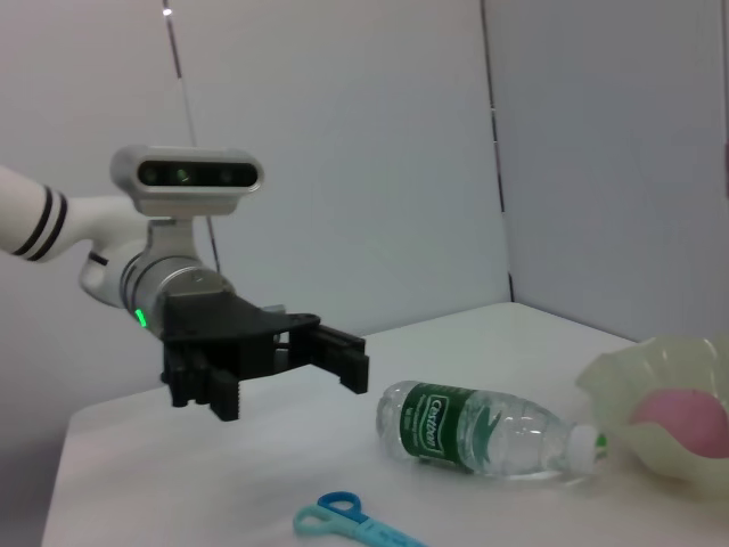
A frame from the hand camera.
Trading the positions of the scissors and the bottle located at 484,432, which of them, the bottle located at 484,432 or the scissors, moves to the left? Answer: the bottle
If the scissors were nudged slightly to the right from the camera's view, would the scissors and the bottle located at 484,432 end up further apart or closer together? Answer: closer together
